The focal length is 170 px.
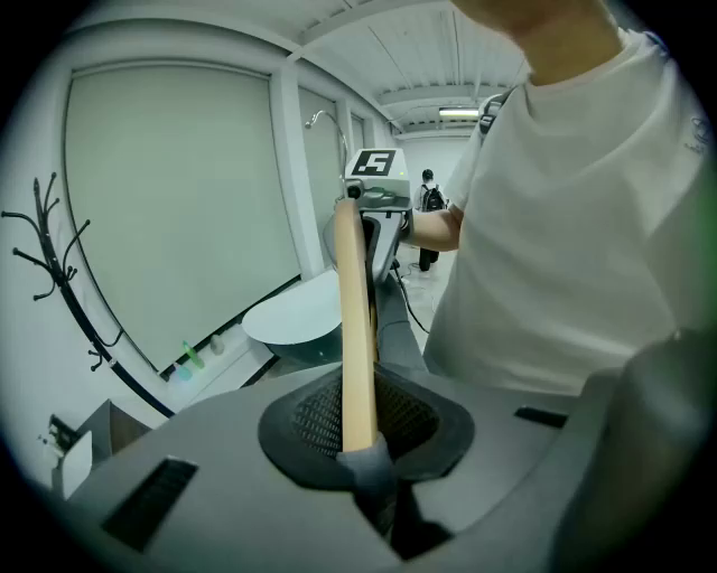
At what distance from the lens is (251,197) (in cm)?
112.7

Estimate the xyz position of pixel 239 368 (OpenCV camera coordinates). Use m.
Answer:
(-0.923, 0.646, 1.062)

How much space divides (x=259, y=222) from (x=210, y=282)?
0.619 m

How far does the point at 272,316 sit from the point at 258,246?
607mm

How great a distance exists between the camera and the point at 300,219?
1.448 m

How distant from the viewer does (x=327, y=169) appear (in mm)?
1761

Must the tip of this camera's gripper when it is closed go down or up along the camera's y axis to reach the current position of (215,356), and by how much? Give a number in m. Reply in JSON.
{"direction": "down", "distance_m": 0.476}

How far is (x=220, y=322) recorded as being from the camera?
106.5 cm

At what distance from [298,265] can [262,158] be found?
1.075m

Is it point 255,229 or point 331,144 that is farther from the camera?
point 331,144

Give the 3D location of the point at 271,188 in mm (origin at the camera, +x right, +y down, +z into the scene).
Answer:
(-764, -844, 1262)

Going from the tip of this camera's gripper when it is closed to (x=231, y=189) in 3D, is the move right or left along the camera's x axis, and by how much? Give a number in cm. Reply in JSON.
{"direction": "left", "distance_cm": 94.8}

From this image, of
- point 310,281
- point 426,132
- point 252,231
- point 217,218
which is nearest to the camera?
point 217,218

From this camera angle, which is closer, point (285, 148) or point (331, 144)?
point (285, 148)

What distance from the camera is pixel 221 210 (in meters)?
0.949

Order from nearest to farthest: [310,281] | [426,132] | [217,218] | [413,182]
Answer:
[217,218] < [310,281] < [426,132] < [413,182]

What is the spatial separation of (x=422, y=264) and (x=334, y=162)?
2052 millimetres

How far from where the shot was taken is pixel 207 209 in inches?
33.98

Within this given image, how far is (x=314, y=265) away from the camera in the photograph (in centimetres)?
171.6

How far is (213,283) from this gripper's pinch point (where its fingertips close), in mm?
1381

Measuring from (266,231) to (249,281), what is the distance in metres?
0.455

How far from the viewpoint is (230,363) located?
100.8cm

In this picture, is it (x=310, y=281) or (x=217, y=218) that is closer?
(x=217, y=218)

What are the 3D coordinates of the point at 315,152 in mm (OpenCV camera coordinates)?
(-479, -1445, 1536)

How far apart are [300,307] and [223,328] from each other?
73.3cm

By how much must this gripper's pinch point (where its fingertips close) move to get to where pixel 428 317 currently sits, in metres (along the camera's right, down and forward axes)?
(0.773, 0.313, 1.703)

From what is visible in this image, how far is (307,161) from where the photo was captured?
1.497 m
